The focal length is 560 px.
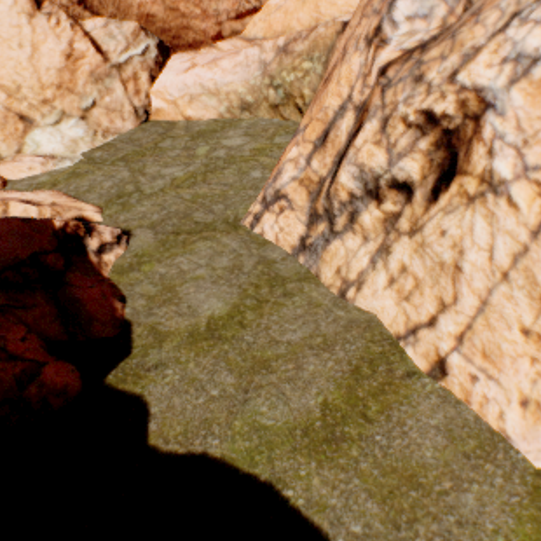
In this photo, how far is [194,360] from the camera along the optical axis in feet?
32.6

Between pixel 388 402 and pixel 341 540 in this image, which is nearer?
pixel 341 540

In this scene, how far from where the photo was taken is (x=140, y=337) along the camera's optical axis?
10.5m

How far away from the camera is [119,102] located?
20392 mm

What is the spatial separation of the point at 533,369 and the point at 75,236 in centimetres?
947

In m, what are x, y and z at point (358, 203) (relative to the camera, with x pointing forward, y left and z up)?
(10.59, -1.65, 1.29)

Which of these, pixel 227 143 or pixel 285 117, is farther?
pixel 285 117

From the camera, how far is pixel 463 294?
29.0 feet

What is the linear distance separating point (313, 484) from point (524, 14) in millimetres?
7332

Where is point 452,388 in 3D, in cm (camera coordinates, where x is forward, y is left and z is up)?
(909, -285, -183)

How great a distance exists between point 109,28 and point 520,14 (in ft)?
57.4

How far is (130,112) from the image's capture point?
67.6 feet

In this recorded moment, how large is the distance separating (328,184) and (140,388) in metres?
5.38

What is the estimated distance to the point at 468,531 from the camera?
23.8 ft

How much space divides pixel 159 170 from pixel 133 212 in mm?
2781

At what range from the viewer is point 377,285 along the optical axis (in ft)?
34.3

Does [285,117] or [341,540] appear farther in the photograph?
[285,117]

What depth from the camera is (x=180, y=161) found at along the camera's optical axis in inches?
692

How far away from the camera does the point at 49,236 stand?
11795mm

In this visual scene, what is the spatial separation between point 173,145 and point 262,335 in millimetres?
10589

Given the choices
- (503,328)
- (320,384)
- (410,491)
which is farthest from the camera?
(320,384)

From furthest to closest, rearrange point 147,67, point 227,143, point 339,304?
point 147,67
point 227,143
point 339,304

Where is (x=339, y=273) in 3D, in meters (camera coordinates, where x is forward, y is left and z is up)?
(11.33, -1.36, -0.03)
